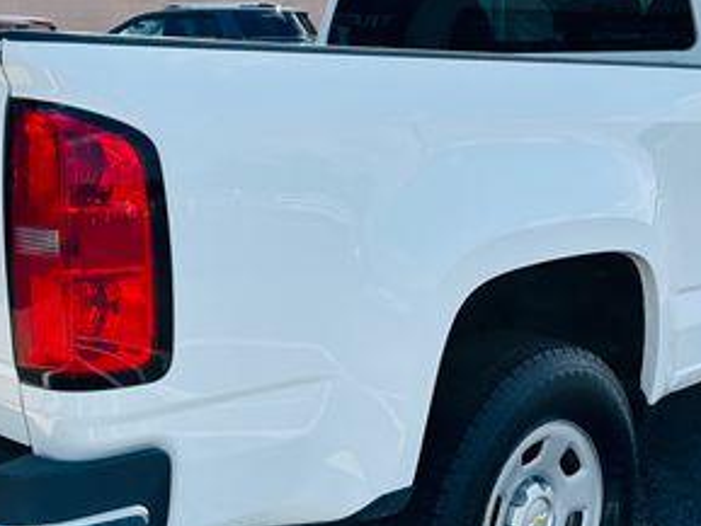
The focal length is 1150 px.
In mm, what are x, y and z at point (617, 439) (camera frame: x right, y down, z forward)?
(681, 451, 2930)

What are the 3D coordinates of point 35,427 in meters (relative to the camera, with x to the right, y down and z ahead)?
(-0.54, 0.28, 1.99)

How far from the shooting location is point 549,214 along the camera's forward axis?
8.46 feet

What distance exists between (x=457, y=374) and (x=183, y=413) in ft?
2.66

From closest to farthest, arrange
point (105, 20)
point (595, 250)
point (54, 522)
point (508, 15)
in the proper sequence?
point (54, 522), point (595, 250), point (508, 15), point (105, 20)

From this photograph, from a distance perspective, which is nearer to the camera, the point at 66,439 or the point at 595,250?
the point at 66,439

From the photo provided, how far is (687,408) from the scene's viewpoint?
4910 mm

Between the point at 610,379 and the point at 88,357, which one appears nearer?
the point at 88,357

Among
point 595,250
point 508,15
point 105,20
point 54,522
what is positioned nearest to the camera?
point 54,522

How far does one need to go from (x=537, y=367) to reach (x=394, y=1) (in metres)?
2.02

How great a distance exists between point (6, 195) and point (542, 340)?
1376 millimetres

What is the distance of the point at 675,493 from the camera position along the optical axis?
4.03 metres

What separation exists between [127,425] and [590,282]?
165cm

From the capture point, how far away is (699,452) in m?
4.41

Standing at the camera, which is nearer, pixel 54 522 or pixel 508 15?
pixel 54 522

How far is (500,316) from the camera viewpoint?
3.09m

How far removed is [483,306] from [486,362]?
14.6 inches

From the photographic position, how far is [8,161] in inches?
76.2

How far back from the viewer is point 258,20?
15475 millimetres

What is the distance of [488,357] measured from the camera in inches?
105

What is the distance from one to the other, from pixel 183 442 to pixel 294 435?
0.24 meters

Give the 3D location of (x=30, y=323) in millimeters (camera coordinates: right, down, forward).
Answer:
(-544, 103, 1957)

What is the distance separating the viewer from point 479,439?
2.51m
